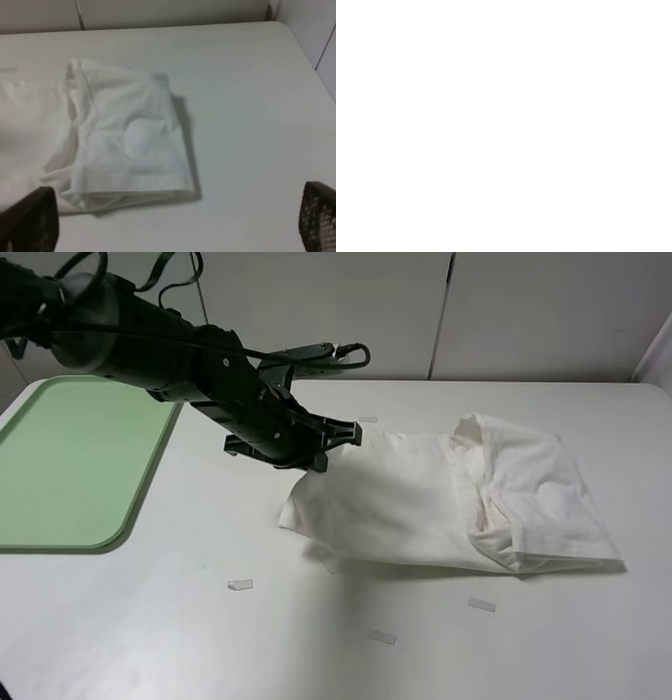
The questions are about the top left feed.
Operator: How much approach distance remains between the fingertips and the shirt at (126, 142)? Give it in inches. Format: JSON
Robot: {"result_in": 11.6}
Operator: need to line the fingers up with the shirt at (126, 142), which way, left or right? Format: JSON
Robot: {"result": "left"}
